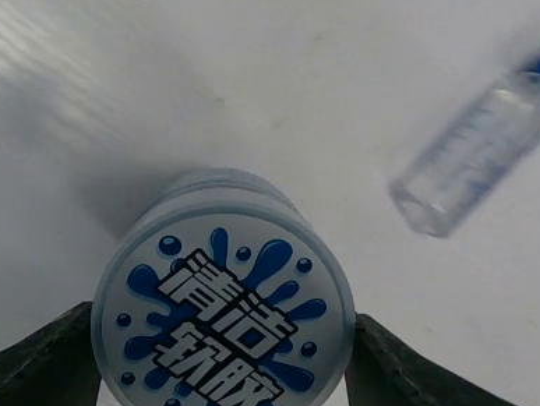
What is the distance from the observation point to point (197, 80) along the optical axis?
0.22 m

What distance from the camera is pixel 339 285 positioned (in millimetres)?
128

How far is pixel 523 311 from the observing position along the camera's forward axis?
324mm

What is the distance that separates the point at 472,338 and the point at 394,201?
103 millimetres

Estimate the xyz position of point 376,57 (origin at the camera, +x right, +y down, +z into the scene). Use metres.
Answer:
(0.047, -0.064, 0.253)

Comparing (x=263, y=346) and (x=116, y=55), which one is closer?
(x=263, y=346)

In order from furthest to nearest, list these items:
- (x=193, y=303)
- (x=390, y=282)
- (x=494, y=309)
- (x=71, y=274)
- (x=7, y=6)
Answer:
(x=494, y=309) > (x=390, y=282) > (x=71, y=274) > (x=7, y=6) > (x=193, y=303)

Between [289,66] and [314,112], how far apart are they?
2.3 centimetres

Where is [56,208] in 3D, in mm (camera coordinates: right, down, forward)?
(-81, 2, 204)

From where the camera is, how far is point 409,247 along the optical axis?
0.915ft

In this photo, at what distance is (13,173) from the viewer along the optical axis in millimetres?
196

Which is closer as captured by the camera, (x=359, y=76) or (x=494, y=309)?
(x=359, y=76)

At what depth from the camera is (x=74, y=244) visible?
20.9 cm

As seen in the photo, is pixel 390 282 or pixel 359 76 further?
pixel 390 282

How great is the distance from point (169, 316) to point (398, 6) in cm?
19.0

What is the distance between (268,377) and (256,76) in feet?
0.45

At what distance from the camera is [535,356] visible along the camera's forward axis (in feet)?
1.10

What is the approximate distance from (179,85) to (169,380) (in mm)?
127

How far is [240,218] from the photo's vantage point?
0.392 ft

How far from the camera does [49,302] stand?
208mm

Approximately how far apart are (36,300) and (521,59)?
0.844 feet

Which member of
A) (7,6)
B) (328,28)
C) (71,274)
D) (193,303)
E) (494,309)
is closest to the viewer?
(193,303)

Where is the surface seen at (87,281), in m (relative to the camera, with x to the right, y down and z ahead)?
(-0.073, 0.031, 0.213)
